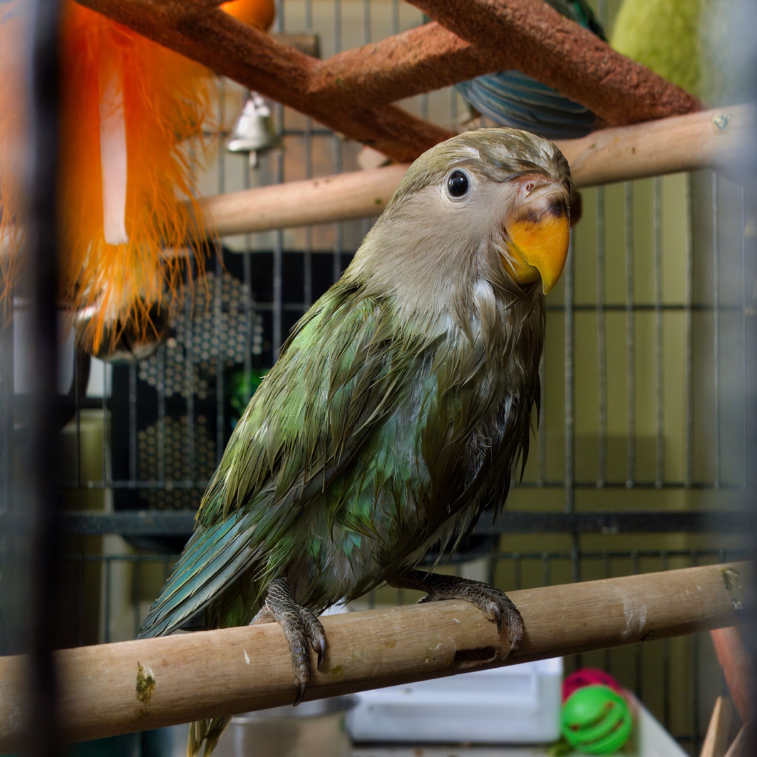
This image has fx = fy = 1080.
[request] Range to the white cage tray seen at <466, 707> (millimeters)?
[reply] 598
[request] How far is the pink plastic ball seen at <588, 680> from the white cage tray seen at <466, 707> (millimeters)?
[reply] 87
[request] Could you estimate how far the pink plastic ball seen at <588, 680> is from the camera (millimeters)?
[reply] 641
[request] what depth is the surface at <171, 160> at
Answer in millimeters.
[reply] 422
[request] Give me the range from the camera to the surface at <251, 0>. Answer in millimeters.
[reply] 452
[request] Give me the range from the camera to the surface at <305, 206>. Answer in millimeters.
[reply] 505
